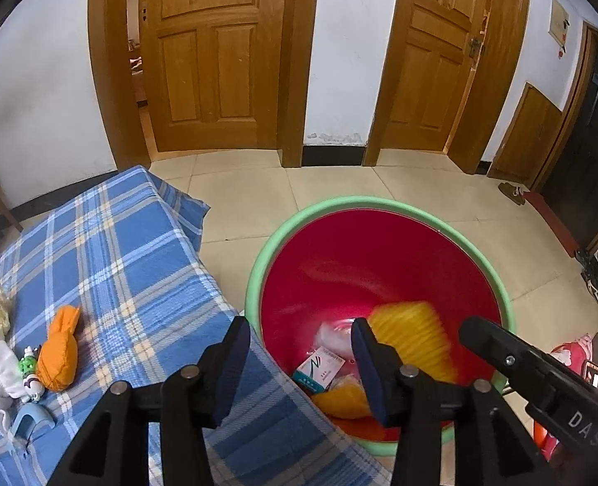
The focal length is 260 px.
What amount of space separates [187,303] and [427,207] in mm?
1289

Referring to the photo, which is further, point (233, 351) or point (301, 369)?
point (301, 369)

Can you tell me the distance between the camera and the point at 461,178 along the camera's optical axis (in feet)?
4.861

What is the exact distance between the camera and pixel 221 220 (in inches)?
40.36

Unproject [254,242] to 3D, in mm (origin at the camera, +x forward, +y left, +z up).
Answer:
(955, 170, 2)

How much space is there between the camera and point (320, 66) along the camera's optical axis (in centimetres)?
92.6

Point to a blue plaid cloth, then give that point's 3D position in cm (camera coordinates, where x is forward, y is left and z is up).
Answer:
(133, 274), at (17.1, 13.2, -2.3)

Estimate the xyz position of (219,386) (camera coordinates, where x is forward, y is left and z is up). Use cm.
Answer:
(7.3, 2.7, -4.7)

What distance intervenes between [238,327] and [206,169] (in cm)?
133.0

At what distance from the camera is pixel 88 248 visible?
0.184 metres

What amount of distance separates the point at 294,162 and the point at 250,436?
130.1 centimetres

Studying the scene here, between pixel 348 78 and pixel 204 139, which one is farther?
pixel 204 139

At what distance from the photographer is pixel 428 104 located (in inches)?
54.54

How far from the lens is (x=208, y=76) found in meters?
1.089

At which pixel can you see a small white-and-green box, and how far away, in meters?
(321,369), 0.334 meters

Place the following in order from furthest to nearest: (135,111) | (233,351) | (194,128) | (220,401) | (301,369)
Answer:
(194,128) > (135,111) > (301,369) > (233,351) > (220,401)

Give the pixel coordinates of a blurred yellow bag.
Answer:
[414, 331]

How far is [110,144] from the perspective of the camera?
0.934 metres

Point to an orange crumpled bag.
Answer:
(58, 352)

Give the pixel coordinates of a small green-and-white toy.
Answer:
[29, 369]

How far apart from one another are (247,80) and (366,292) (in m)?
1.247

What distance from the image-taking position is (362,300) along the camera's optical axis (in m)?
0.391
